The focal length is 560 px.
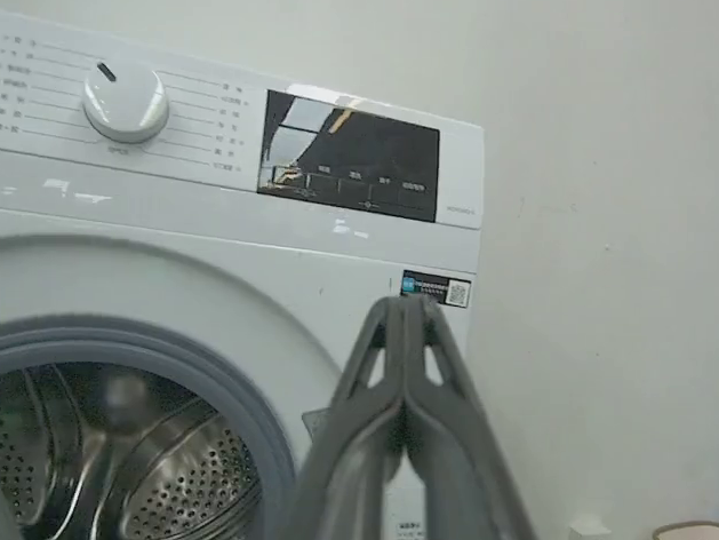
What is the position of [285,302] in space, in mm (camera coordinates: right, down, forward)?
(-59, 26, 452)

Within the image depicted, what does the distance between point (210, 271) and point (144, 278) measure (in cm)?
4.8

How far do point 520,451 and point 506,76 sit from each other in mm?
784

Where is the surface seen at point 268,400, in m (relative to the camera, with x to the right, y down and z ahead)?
(-0.076, 0.110, 0.472)

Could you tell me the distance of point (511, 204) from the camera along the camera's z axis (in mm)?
1107

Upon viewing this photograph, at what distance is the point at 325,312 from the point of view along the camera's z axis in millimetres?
461

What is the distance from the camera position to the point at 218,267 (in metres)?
0.439

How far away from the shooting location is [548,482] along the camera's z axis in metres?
1.202

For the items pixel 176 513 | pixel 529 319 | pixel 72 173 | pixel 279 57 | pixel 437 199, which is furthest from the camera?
pixel 529 319

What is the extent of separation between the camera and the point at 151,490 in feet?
2.650

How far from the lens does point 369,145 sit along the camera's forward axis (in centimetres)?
46.5

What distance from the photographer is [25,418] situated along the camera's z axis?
76.2 cm

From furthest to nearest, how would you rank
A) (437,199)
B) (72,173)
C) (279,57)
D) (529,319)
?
(529,319) > (279,57) > (437,199) > (72,173)

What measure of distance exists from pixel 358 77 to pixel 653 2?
26.00 inches

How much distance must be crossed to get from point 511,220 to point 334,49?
467mm

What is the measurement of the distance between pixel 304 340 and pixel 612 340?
0.950 m

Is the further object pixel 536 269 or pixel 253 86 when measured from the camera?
pixel 536 269

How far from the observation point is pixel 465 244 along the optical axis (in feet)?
1.583

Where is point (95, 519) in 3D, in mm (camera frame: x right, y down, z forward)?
(-367, 349, 802)

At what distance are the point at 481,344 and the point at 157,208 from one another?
824 mm

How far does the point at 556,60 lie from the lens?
108.9 cm

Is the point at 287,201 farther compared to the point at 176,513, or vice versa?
the point at 176,513
